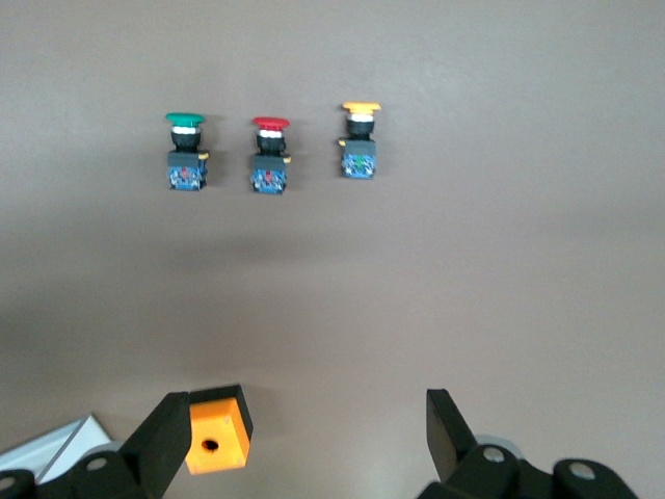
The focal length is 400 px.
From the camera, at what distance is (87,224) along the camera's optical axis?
465mm

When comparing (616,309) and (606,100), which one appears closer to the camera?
(606,100)

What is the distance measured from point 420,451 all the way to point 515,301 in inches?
10.25

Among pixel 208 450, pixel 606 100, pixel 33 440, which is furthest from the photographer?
pixel 33 440

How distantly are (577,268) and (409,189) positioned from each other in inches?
9.35

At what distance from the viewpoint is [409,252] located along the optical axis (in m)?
0.486

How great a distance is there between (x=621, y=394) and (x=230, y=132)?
625mm

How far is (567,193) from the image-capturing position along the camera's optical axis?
46.9 centimetres

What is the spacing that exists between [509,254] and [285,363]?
0.316 metres

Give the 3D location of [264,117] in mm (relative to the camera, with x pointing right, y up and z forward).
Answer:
(-73, 138, 415)

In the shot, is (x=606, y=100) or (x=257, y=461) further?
(x=257, y=461)

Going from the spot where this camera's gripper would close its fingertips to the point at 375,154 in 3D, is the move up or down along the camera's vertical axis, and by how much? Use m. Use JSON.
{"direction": "up", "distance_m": 0.161}

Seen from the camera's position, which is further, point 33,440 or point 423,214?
point 33,440

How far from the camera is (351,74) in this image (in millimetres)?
423

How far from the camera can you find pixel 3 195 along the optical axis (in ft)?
1.483

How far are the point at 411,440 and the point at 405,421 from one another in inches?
1.39

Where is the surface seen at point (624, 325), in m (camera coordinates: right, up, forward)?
(0.382, -0.098, 0.525)

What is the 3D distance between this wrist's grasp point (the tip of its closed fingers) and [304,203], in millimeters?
323

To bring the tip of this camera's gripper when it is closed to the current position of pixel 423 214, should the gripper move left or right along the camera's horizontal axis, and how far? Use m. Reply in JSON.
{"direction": "right", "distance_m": 0.115}

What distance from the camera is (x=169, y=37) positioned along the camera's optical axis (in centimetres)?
40.8

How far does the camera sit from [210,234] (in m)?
0.474

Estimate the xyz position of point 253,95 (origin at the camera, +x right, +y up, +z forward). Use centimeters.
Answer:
(-8.7, 16.6, 42.7)

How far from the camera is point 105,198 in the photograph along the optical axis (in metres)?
0.457

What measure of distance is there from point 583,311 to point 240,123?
0.483m

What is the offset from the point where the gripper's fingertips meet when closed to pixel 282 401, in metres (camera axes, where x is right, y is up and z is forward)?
(-0.061, -0.146, 0.384)

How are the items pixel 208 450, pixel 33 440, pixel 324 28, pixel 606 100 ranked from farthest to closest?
pixel 33 440, pixel 208 450, pixel 606 100, pixel 324 28

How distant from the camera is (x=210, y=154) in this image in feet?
1.461
